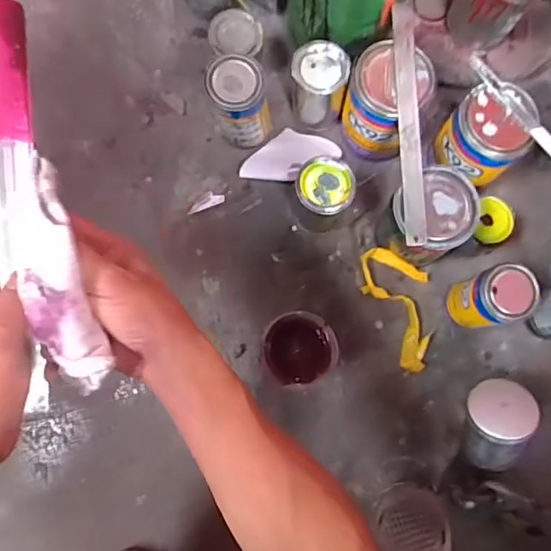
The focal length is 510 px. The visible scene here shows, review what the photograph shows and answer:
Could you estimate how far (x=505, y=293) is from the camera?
0.56m

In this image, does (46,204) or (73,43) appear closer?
(46,204)

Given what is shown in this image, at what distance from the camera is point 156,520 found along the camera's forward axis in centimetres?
64.9

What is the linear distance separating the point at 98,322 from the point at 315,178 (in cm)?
36.4

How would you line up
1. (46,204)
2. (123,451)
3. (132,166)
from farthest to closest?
(132,166) → (123,451) → (46,204)

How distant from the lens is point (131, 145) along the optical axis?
2.437ft

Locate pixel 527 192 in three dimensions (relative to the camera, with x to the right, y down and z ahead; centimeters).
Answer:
(37.5, -12.4, 72.7)

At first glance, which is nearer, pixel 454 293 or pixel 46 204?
pixel 46 204

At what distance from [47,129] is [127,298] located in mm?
482

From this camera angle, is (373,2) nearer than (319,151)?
Yes

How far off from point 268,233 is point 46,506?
441 millimetres

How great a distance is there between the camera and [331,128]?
2.396 ft

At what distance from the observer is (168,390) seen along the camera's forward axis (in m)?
0.38

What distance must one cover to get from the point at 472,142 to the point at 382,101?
4.75 inches

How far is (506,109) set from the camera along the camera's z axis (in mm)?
595

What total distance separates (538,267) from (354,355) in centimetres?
30.2

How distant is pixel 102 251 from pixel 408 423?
0.47 metres

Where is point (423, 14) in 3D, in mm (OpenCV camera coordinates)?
(224, -393, 764)

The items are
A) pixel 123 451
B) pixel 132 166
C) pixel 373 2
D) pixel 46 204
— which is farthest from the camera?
pixel 132 166

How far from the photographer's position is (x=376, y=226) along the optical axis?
0.71 meters

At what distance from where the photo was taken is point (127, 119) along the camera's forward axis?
75.0cm

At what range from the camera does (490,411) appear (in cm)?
53.8

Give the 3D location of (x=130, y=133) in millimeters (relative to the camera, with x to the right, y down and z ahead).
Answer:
(-202, -198, 746)
